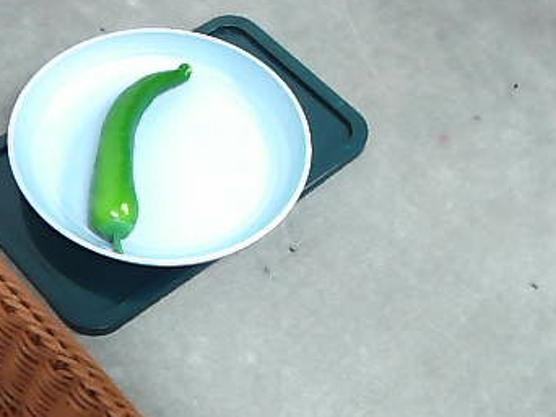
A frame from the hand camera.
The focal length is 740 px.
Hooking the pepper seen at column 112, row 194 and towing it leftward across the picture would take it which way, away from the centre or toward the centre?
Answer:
Away from the centre.
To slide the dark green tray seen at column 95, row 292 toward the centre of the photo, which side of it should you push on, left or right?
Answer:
Left.
